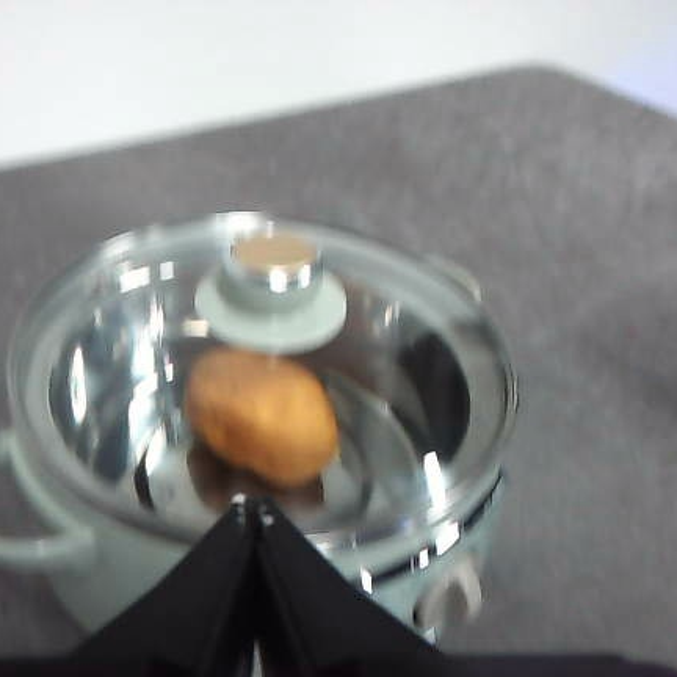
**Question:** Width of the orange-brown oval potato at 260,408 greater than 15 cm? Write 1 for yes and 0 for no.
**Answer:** 0

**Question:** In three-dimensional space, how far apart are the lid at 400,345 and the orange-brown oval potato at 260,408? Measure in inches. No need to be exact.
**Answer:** 4

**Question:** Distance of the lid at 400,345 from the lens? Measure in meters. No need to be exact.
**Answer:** 0.40

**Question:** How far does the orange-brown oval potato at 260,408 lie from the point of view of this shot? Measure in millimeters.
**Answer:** 372

